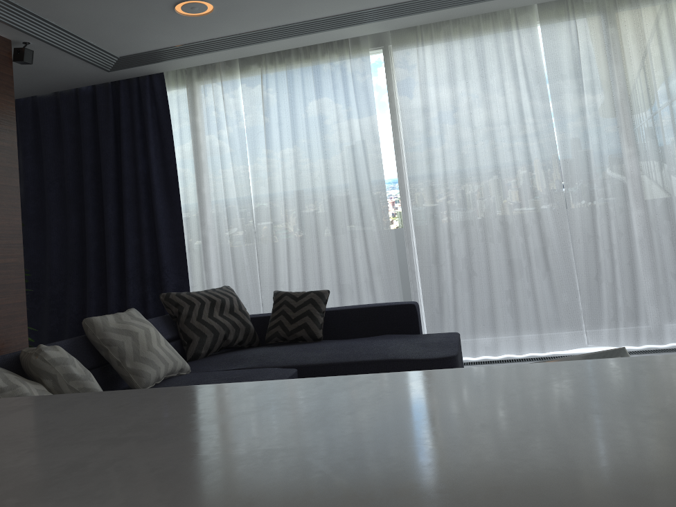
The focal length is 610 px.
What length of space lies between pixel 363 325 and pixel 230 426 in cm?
375

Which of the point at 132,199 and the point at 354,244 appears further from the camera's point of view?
the point at 132,199

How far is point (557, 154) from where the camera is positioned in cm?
444

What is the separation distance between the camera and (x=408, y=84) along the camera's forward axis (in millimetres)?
4654

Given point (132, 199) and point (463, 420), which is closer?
point (463, 420)

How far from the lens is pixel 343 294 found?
4.82m

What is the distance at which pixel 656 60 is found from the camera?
14.2ft

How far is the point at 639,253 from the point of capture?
436cm

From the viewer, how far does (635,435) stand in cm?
33

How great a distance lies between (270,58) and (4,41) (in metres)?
1.96

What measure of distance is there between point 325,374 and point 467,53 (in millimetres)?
2719

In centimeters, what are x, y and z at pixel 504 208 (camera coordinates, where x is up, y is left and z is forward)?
(33, -122, 450)

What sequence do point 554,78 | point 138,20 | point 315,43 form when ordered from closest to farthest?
point 138,20 → point 554,78 → point 315,43

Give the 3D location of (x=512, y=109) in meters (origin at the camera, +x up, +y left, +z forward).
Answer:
(1.08, -1.31, 4.53)

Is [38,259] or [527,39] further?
[38,259]

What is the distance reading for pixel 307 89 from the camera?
490 cm

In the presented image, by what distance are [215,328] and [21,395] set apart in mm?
1858

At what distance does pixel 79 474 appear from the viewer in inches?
14.4

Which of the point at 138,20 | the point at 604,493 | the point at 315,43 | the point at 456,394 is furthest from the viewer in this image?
the point at 315,43

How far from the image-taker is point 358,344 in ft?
12.1

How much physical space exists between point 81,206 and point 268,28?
234 centimetres

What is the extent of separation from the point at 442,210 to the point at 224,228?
179 centimetres

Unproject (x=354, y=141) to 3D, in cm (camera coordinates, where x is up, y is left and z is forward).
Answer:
(88, -13, 477)
